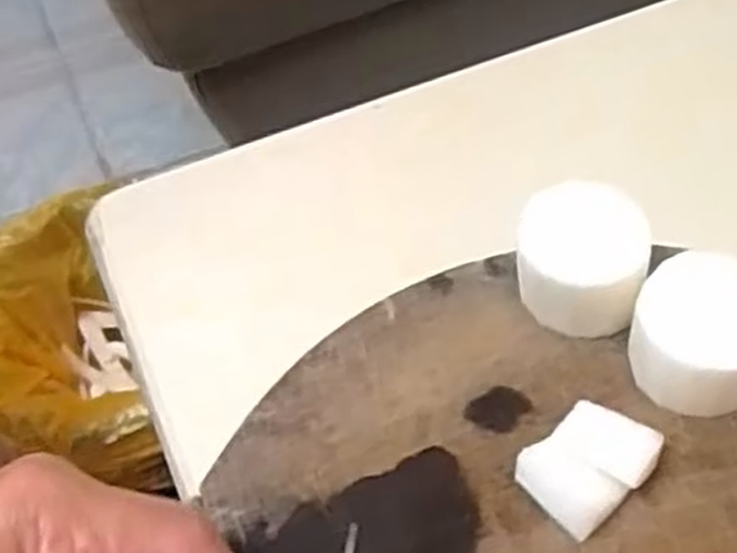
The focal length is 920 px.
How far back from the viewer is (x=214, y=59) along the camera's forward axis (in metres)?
0.916

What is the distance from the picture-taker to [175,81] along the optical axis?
132.6 cm

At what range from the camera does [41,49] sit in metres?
1.424

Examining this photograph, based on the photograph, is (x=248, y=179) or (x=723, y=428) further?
(x=248, y=179)

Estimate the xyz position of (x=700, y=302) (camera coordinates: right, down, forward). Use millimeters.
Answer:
(117, 9, 317)

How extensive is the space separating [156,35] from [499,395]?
2.076ft

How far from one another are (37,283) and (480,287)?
0.536 meters

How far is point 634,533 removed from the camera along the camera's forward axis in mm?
306

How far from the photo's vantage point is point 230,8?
0.855 m

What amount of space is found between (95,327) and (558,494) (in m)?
0.629

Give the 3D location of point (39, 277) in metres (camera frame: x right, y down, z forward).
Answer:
(-0.274, -0.001, 0.809)

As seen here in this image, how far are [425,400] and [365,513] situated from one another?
0.158 ft

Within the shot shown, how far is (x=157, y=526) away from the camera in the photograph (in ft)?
0.816

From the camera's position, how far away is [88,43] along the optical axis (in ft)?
4.651

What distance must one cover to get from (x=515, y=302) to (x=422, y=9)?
2.358 feet

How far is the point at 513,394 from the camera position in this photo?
1.128 ft

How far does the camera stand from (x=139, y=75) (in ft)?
4.387

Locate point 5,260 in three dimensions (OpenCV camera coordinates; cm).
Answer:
(-29.7, -1.5, 79.8)

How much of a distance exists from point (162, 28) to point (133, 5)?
36mm
